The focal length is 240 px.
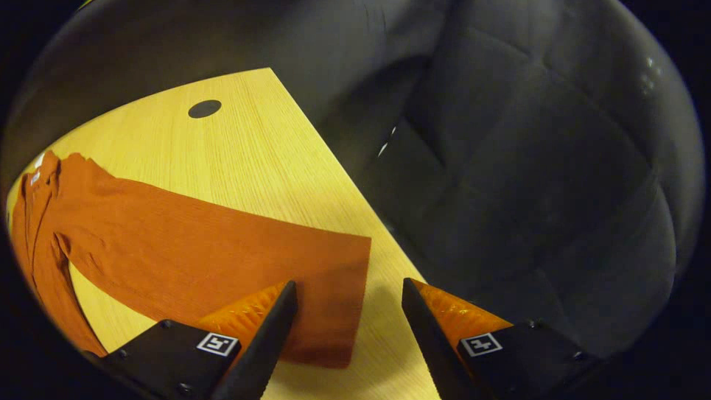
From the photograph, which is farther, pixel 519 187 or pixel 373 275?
pixel 519 187

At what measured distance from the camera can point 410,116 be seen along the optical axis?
67.7cm

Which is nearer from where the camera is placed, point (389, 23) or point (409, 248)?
point (389, 23)

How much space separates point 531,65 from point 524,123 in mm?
156

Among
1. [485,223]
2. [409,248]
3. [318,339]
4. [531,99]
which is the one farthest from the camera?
[409,248]

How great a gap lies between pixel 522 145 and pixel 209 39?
723 mm

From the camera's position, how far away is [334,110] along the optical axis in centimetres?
58.9

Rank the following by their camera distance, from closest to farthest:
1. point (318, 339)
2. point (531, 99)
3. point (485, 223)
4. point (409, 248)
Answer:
point (318, 339)
point (531, 99)
point (485, 223)
point (409, 248)

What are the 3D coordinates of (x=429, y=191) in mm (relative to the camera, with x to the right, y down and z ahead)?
(236, -27, 724)

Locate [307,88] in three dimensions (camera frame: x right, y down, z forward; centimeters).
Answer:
(-11.4, -29.9, 49.7)

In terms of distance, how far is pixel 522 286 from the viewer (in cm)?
50.2

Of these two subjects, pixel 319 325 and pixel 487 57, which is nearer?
pixel 319 325

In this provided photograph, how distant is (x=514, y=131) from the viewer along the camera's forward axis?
43.3 centimetres

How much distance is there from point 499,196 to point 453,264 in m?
0.318

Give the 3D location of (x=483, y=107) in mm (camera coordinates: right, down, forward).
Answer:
(313, -248, 473)

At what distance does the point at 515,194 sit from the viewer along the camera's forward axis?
48.6cm

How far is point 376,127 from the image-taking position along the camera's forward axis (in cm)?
71.6

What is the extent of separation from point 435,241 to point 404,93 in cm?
55.3

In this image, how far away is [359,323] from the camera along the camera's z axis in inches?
5.36

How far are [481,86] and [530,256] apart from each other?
1.651 feet

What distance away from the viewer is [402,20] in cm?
39.3

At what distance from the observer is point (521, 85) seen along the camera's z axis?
14.48 inches

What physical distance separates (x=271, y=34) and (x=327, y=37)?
12.4 cm
